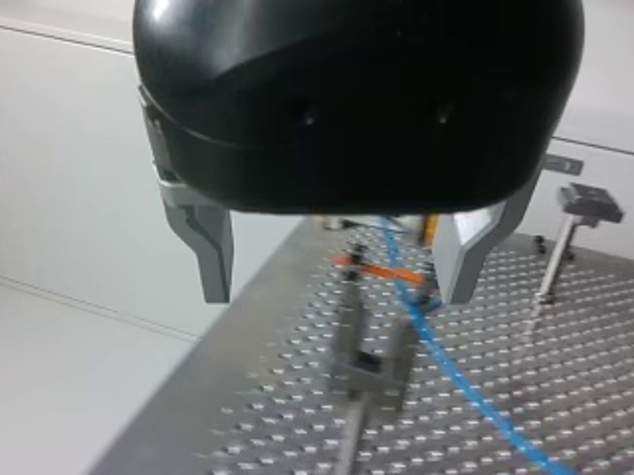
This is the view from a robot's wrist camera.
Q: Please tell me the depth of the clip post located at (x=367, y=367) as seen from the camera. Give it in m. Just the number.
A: 0.226
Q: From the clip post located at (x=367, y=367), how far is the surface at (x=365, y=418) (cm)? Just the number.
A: 2.6
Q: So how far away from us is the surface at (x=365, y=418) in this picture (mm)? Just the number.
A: 238
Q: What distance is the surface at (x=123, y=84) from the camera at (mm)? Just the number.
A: 1337
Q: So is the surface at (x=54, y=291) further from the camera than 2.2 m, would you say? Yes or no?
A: no
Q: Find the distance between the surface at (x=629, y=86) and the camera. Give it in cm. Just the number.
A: 120.4
